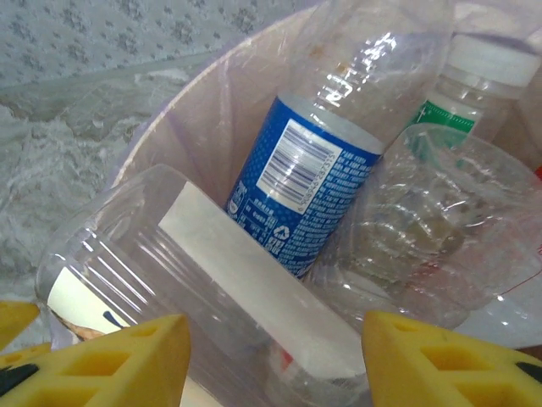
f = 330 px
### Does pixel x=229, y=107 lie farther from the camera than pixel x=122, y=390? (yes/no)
Yes

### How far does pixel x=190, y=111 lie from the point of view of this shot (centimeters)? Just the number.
16.7

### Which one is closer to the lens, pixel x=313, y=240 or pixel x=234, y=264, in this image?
pixel x=234, y=264

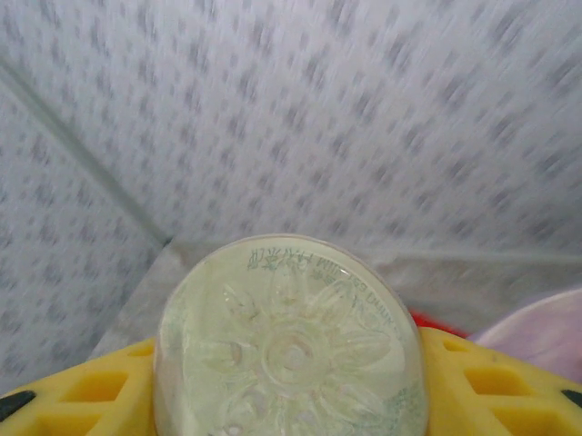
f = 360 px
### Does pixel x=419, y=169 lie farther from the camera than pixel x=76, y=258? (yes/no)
No

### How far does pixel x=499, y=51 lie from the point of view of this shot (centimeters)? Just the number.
40.2

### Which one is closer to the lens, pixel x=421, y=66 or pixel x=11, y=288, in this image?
pixel x=421, y=66

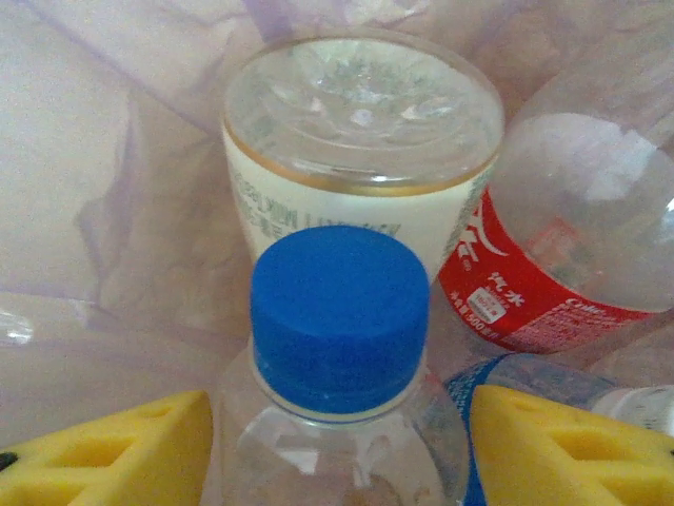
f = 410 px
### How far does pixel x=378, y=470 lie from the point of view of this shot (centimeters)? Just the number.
7.7

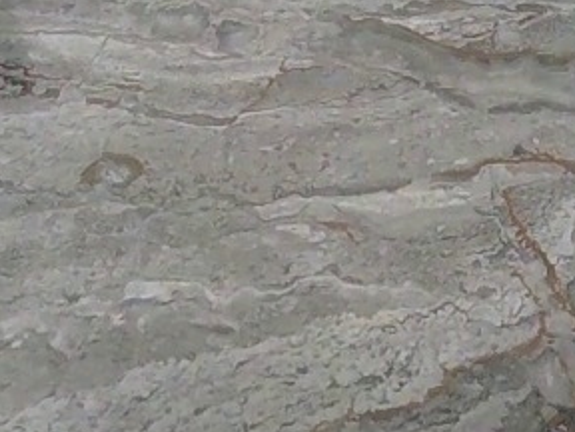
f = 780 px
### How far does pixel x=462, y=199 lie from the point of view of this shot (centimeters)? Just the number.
18.8

